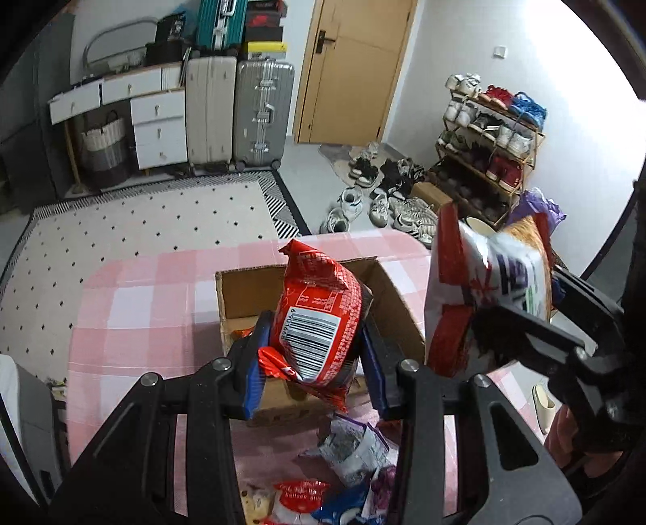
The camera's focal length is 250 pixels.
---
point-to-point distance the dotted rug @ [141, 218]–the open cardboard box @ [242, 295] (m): 1.5
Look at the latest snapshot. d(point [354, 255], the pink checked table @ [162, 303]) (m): 0.4
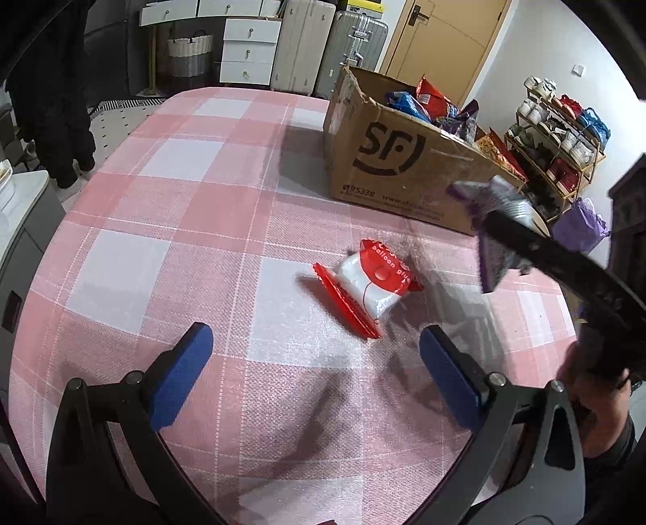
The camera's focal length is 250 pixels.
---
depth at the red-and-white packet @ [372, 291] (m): 0.2
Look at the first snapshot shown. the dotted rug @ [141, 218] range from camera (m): 1.4
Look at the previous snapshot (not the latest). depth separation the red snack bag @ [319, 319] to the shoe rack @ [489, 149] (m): 1.4
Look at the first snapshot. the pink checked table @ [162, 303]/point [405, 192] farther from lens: point [405, 192]
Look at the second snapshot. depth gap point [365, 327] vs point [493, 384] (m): 0.1
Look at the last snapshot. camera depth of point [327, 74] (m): 1.7
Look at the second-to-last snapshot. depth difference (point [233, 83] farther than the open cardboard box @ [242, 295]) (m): 1.1
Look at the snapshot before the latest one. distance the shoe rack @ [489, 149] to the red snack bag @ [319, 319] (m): 2.1
